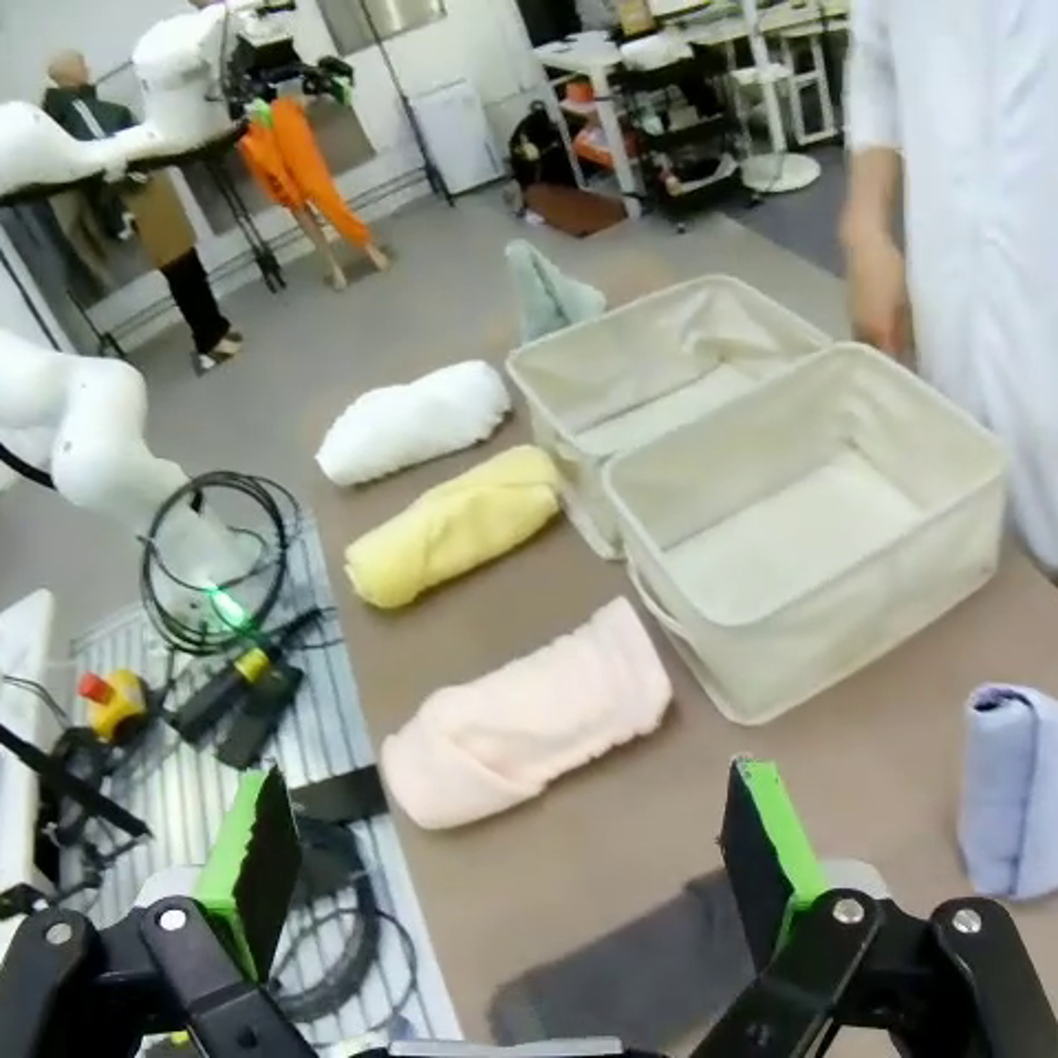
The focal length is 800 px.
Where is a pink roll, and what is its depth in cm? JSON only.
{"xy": [527, 717], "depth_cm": 59.9}
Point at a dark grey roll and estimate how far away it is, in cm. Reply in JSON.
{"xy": [638, 973], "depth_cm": 44.3}
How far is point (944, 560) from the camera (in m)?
0.56
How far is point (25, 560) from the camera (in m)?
3.02
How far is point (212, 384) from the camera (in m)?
3.42
